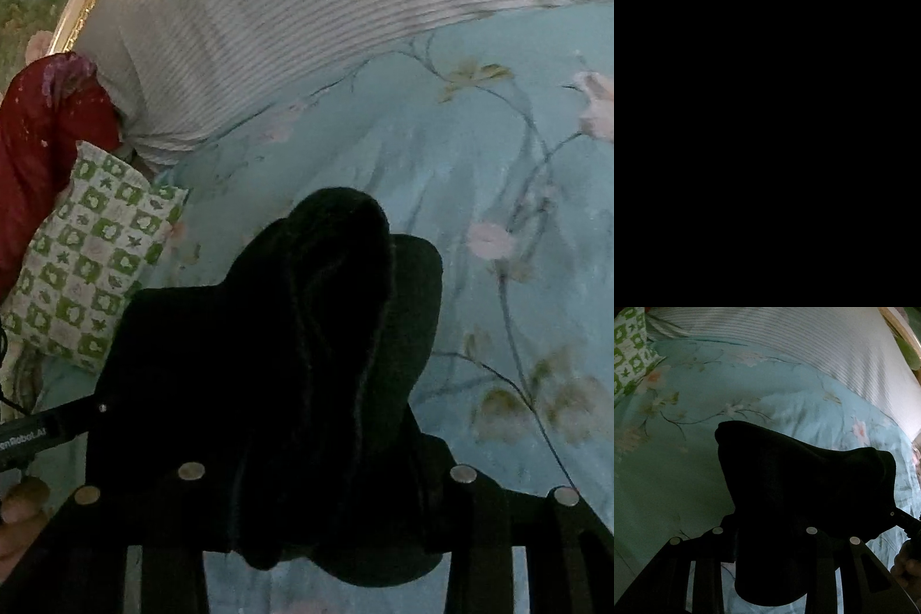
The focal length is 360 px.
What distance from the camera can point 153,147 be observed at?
59.6 cm

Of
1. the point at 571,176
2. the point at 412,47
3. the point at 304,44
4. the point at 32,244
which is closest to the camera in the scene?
the point at 571,176

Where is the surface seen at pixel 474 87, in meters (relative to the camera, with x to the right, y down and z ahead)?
(0.139, -0.187, 0.238)

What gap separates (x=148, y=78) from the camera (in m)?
0.421

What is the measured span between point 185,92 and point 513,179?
1.515 feet

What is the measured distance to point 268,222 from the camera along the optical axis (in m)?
0.360

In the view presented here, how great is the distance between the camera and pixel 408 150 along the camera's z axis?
27.1 centimetres

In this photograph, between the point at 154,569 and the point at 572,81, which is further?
the point at 572,81

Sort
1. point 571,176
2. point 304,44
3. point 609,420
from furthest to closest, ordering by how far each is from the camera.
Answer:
point 304,44
point 571,176
point 609,420

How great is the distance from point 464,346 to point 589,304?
78 mm

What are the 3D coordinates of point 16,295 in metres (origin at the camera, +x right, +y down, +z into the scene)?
(-0.457, -0.020, 0.426)

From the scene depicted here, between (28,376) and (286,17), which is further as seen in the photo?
(28,376)

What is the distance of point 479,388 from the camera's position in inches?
6.83

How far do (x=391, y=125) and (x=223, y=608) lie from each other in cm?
42.2

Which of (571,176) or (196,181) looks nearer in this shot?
(571,176)

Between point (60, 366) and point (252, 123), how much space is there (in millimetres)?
490

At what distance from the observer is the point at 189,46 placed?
362mm

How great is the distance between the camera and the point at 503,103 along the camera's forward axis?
0.221 metres

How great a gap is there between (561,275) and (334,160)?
234mm

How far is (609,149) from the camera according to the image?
0.165 metres

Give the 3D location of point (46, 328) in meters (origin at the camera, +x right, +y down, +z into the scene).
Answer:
(-0.398, 0.031, 0.442)

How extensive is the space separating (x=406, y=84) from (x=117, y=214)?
44.5 cm

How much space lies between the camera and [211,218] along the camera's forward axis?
0.448 metres
